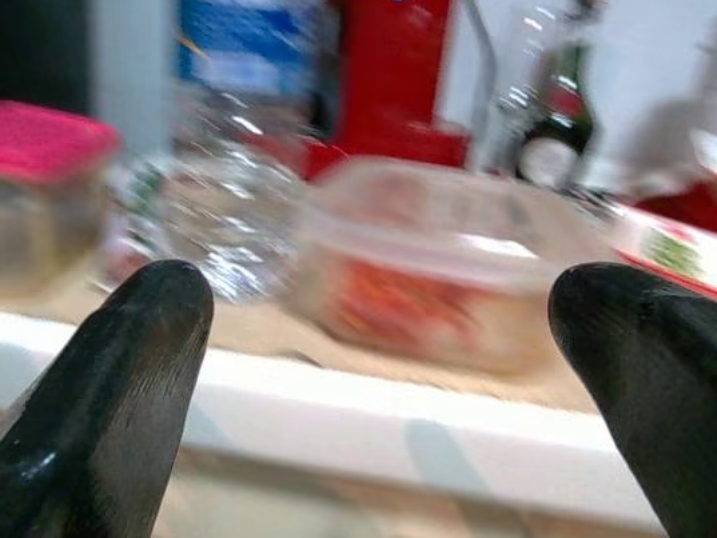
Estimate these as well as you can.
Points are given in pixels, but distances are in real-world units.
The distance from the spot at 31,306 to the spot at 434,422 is 176 mm.
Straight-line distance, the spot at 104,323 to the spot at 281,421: 136 mm.
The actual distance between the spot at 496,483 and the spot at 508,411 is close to 26 mm.
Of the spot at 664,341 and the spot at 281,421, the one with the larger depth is the spot at 281,421.
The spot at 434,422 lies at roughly 198 mm from the camera.
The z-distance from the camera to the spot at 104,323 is 71 mm.
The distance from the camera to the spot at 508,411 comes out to 205 mm.
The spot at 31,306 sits 226 mm from the camera.
